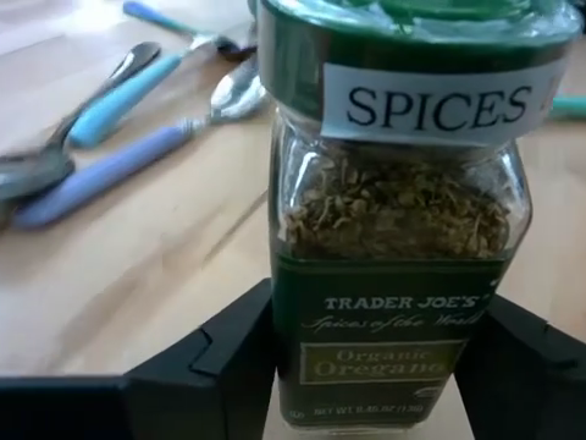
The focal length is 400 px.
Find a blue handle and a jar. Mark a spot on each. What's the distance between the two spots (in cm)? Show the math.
Blue handle: at (97, 177), depth ≈ 18.1 cm
Jar: at (412, 83), depth ≈ 5.0 cm
Difference across the image ≈ 11.5 cm
Depth difference = 18.1 - 5.0 = 13.1 cm
Total distance = √(difference across the image² + depth difference²) = √(11.5² + 13.1²) = 17.4 cm
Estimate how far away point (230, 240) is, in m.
0.172
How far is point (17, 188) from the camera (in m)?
0.158
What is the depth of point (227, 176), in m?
0.201
